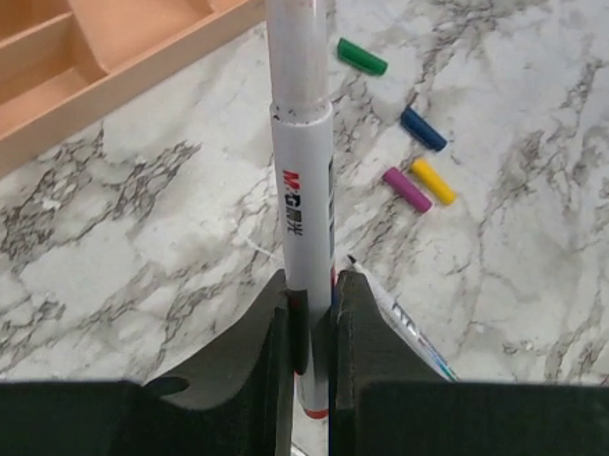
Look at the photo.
How far off is the whitish pen at pixel [296, 154] from whoever took this picture in cm? No need to be exact. Digits only.
=> 9
Along the viewing direction, how far away is pixel [479, 71] in cm? No need to be exact. Digits only.
=> 46
distance from camera to pixel [174, 312] in cm? No need to be exact. Digits only.
=> 31
For this image, determine the depth of pixel [10, 190]. Use cm. No need to be exact. Digits only.
=> 30
